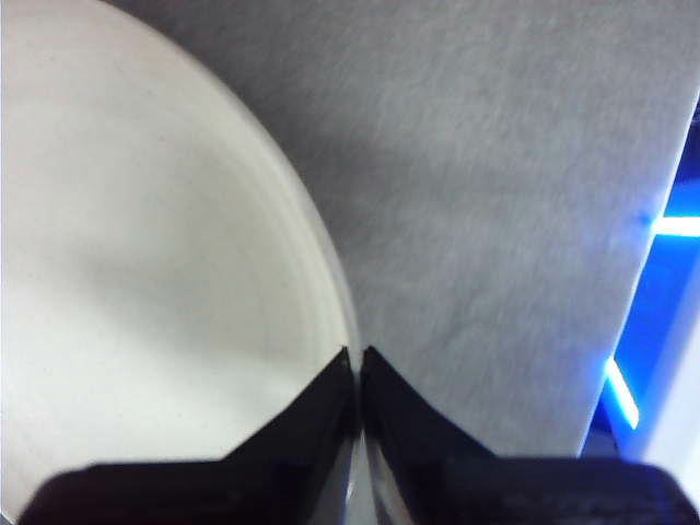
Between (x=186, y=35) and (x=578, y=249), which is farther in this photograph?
(x=186, y=35)

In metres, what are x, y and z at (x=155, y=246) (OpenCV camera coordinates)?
(-0.067, -0.006, 0.164)

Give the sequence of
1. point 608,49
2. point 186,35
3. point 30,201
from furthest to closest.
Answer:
point 186,35
point 608,49
point 30,201

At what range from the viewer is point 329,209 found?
260 mm

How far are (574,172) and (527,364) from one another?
0.097m

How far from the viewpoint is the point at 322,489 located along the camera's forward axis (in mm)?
82

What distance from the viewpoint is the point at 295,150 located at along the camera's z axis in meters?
0.258

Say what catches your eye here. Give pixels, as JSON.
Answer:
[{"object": "bright blue strip", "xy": [662, 317]}]

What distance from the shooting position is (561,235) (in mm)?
239

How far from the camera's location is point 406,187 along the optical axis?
0.250 metres

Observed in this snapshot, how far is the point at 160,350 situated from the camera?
0.171 m

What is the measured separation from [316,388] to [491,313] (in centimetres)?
16.5

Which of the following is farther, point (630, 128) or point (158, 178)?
point (630, 128)

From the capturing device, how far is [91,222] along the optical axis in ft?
0.549

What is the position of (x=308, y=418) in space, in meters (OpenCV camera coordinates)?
(-0.009, 0.029, 0.092)

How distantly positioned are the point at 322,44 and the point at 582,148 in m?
0.135

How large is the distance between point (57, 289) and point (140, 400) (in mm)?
49

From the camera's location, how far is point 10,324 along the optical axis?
180mm
